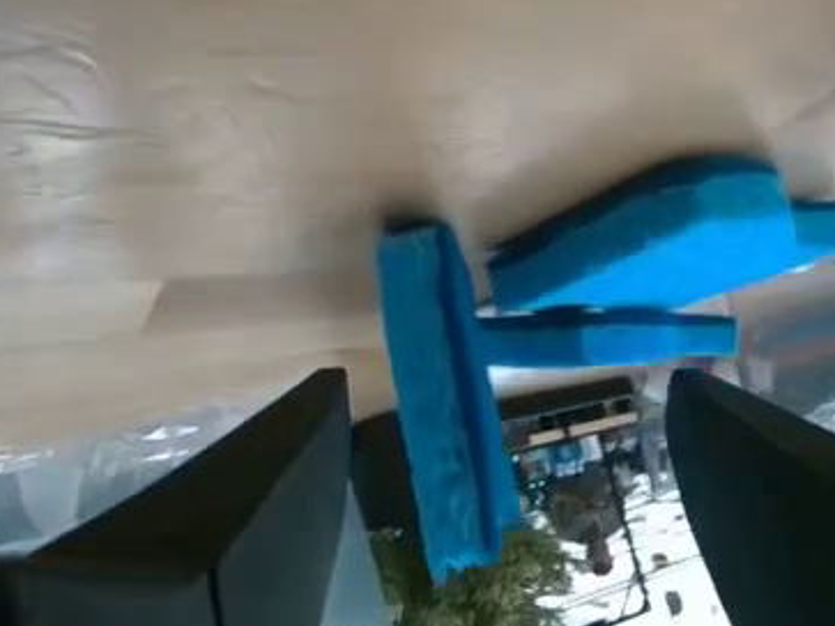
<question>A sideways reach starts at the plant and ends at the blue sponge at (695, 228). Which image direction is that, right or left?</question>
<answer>right</answer>
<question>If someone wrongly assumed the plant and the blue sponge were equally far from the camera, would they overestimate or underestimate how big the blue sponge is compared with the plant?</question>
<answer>overestimate</answer>
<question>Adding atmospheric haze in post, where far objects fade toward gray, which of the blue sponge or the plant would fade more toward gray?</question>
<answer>the plant</answer>
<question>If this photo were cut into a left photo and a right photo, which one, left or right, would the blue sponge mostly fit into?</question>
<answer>right</answer>
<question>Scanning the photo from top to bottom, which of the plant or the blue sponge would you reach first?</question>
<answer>the blue sponge</answer>
